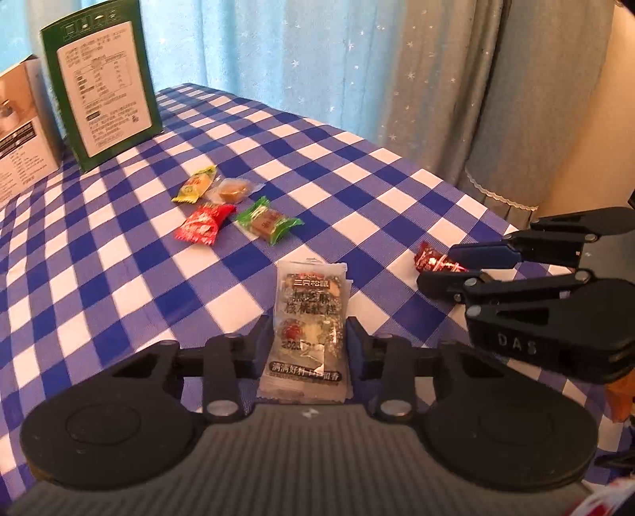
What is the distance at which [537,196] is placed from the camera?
88.9 cm

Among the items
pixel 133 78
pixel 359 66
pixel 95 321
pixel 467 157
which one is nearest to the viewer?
pixel 95 321

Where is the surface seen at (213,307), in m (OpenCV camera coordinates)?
(-0.061, 0.036, 0.180)

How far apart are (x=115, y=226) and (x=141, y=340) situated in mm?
122

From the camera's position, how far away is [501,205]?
964 mm

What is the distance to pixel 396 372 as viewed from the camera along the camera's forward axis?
0.075m

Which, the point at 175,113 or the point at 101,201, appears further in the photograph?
the point at 175,113

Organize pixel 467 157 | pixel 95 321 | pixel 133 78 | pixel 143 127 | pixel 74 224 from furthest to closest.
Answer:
pixel 467 157, pixel 143 127, pixel 133 78, pixel 74 224, pixel 95 321

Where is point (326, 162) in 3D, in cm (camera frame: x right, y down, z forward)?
(1.7, -9.0, 29.5)

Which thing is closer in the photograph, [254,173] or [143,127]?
[254,173]

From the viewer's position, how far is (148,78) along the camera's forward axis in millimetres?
285

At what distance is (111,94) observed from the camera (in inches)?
10.24

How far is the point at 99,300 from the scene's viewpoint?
17.5cm

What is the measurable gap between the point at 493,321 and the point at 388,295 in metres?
0.089

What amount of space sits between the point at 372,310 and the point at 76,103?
0.377 metres

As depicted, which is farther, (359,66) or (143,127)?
(359,66)

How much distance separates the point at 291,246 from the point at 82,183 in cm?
27.2

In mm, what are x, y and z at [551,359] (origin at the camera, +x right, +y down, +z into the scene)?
(91, 41, 77)

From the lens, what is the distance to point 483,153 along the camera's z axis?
949 millimetres

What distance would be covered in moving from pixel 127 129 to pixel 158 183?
0.416ft

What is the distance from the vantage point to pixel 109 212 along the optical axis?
9.28 inches

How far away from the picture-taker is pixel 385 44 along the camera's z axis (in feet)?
2.444

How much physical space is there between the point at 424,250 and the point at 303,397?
0.126 metres
